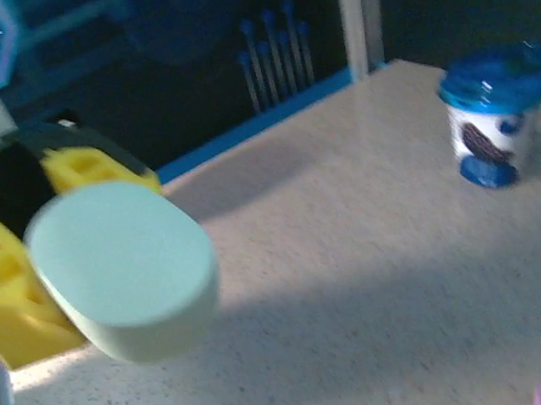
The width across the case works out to 4.2 centimetres.
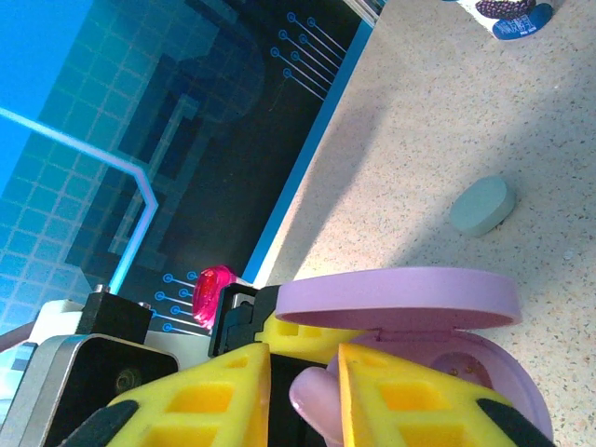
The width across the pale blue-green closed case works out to 6.0 centimetres.
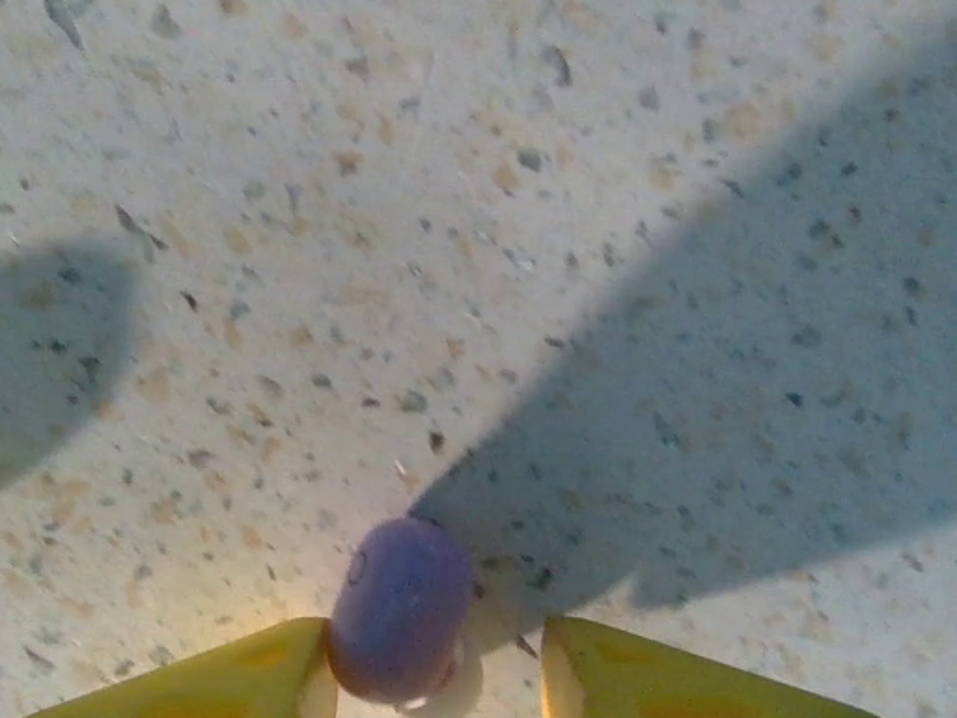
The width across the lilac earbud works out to 1.6 centimetres.
